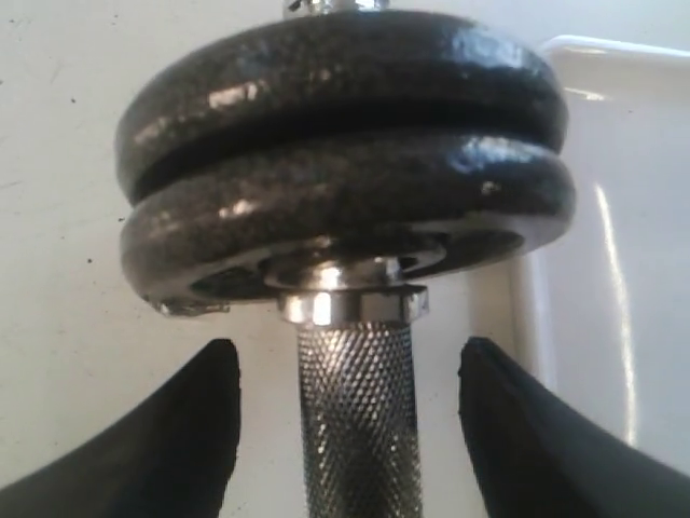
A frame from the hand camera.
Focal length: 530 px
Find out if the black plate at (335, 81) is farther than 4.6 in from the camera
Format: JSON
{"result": false}
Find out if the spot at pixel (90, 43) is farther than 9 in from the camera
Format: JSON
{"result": false}
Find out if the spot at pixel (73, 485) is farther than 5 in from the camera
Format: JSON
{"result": false}
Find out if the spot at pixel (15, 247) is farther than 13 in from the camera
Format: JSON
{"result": false}
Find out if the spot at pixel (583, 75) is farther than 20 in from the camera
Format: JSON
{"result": false}
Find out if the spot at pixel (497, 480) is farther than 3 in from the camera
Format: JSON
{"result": true}
